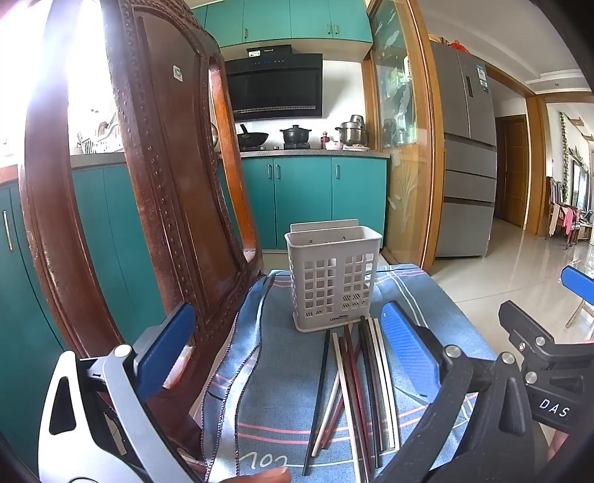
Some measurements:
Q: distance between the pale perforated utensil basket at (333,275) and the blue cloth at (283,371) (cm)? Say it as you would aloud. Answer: sixteen centimetres
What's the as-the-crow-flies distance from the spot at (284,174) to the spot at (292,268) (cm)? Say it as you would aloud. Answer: one hundred thirty-eight centimetres
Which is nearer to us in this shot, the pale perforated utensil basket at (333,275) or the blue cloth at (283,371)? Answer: the blue cloth
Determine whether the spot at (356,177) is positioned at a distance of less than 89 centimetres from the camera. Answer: nope
